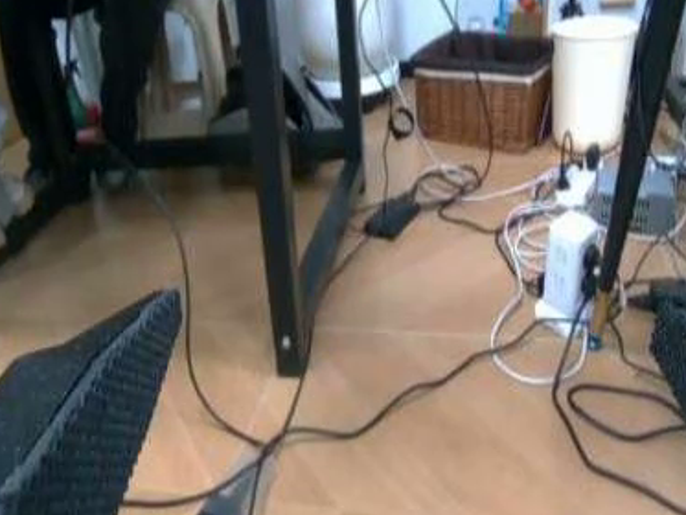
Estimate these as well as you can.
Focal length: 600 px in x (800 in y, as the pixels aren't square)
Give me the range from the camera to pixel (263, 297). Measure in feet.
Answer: 4.5
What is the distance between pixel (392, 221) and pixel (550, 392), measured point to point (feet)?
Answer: 2.1
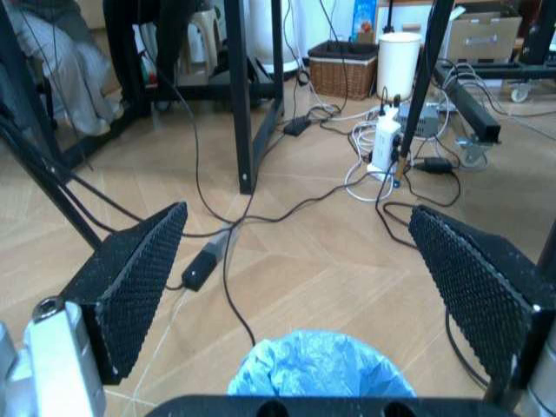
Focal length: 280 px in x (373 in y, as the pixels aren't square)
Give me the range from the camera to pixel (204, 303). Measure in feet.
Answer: 2.5
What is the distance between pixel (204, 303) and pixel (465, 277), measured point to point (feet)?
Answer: 2.4
